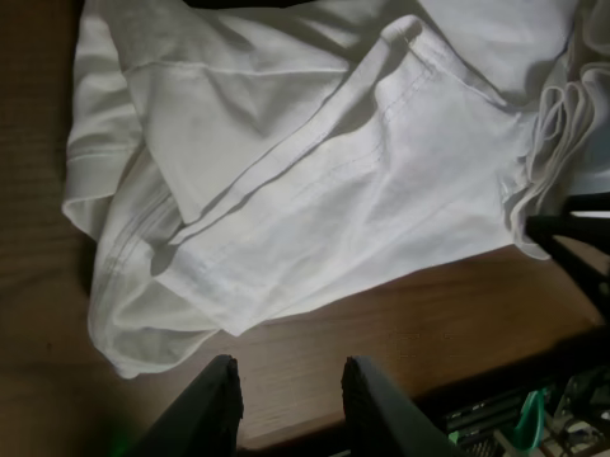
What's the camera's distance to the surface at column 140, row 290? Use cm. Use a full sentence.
The z-distance from the camera to the surface at column 140, row 290 is 19.2 cm.
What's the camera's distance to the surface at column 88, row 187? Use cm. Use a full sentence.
The z-distance from the camera to the surface at column 88, row 187 is 17.4 cm.
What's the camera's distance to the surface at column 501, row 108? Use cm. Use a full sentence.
The z-distance from the camera to the surface at column 501, row 108 is 22.2 cm.
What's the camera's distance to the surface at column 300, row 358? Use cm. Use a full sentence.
The z-distance from the camera to the surface at column 300, row 358 is 29.2 cm.
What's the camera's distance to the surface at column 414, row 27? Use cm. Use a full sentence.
The z-distance from the camera to the surface at column 414, row 27 is 18.4 cm.
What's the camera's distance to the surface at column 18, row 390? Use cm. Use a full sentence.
The z-distance from the camera to the surface at column 18, row 390 is 22.4 cm.
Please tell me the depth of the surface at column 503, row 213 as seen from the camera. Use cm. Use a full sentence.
In this image, the depth of the surface at column 503, row 213 is roughly 27.1 cm.
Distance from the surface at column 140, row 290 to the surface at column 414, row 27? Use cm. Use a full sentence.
Going straight from the surface at column 414, row 27 to the surface at column 140, row 290 covers 17.4 cm.
